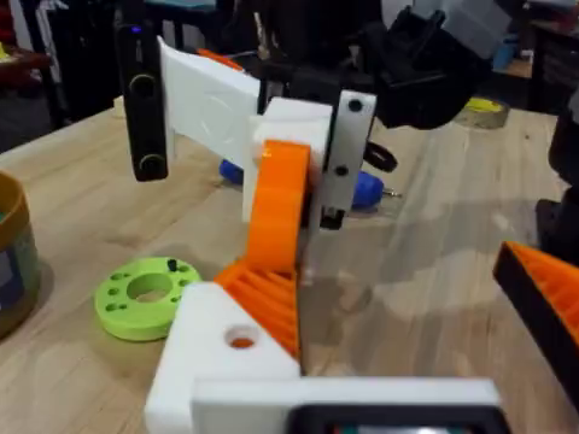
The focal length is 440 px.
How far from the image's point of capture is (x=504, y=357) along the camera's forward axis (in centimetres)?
35.4

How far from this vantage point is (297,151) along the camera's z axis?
0.180 m

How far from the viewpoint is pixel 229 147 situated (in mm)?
287

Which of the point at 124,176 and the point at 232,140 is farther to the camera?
the point at 124,176

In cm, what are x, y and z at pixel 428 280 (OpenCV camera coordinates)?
(13.7, 6.2, 42.9)

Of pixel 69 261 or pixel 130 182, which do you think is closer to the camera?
pixel 69 261

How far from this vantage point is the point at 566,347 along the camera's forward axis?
106 mm

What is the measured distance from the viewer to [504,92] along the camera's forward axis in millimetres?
1856

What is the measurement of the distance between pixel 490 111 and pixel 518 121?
84 mm

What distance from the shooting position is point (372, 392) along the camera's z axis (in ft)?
0.325

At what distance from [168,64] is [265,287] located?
0.669 ft

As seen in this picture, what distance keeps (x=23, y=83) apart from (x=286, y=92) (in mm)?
3790

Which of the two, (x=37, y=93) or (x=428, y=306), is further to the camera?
(x=37, y=93)

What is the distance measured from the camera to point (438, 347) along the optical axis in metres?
0.360

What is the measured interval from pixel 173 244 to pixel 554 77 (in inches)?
56.50

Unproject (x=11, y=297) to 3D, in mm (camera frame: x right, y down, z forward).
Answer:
(-213, 61, 339)

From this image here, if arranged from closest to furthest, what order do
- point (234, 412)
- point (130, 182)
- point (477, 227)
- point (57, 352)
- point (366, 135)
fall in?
1. point (234, 412)
2. point (366, 135)
3. point (57, 352)
4. point (477, 227)
5. point (130, 182)

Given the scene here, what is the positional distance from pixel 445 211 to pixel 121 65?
40.0cm

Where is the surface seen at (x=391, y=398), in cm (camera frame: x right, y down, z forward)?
(2.3, 4.1, 9.7)

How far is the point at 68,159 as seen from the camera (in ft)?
2.017

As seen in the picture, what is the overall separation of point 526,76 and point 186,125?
71.88 inches

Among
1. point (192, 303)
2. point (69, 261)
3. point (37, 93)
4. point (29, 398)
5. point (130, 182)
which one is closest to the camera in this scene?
point (192, 303)

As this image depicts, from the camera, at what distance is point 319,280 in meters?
0.423
